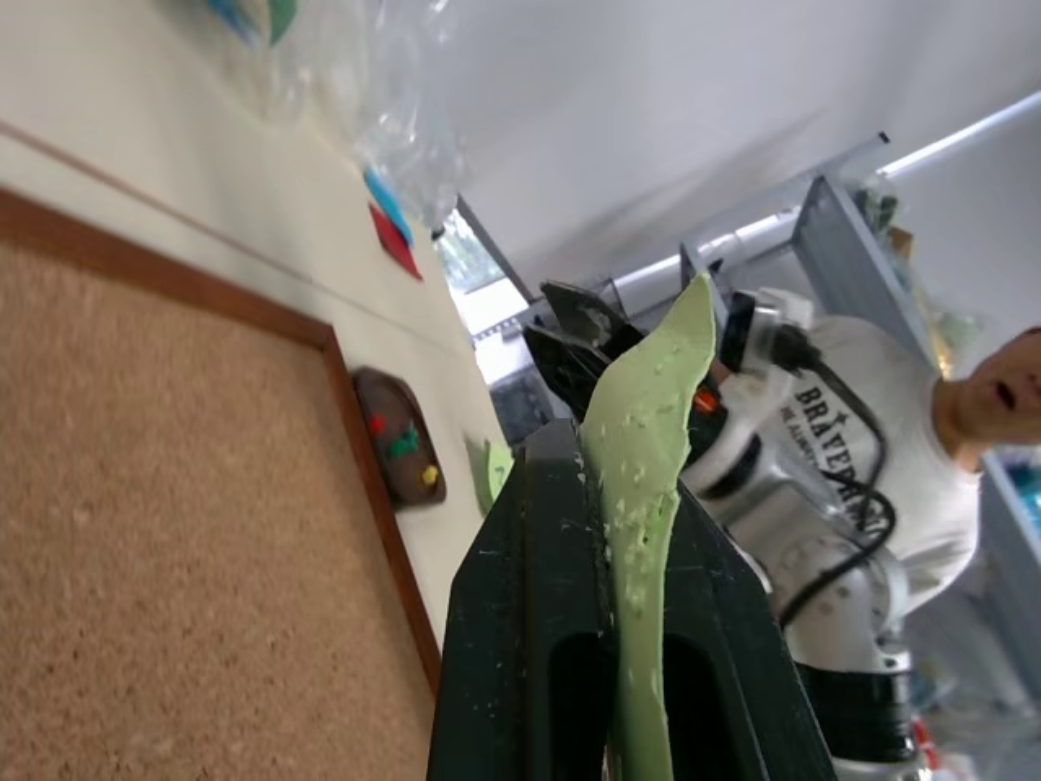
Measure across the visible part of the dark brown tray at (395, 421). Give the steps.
Actual size ~ 8.4 cm
Edge pixels: (380, 371), (422, 503)
Apparent size = sqrt((422 - 380)**2 + (503 - 371)**2) = 139 px
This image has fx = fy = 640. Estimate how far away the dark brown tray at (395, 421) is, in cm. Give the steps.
Distance from the camera = focal length * actual size / apparent size = 640 * 8.4 / 139 = 38.7 cm
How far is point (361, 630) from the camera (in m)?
0.261
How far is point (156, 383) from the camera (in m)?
0.204
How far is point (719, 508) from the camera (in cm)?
34.3
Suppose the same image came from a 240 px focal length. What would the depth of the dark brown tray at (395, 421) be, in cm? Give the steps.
Distance from the camera = focal length * actual size / apparent size = 240 * 8.4 / 139 = 14.5 cm
